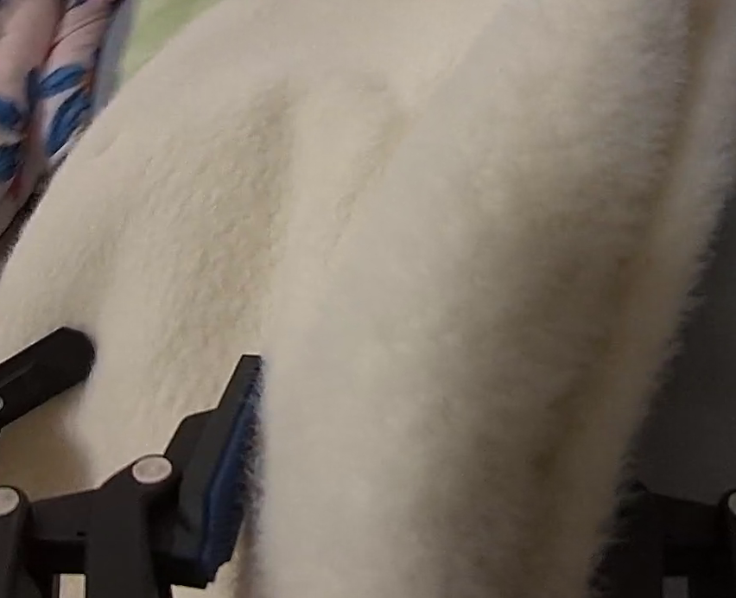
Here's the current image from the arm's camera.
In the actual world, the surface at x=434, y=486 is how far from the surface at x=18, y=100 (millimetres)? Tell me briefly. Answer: Around 878 mm.
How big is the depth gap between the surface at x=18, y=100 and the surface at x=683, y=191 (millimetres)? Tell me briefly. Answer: Just about 580 mm.
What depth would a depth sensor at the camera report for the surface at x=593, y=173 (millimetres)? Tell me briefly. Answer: 75 mm from the camera.
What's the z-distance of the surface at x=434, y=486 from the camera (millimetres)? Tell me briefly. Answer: 70 mm or so.
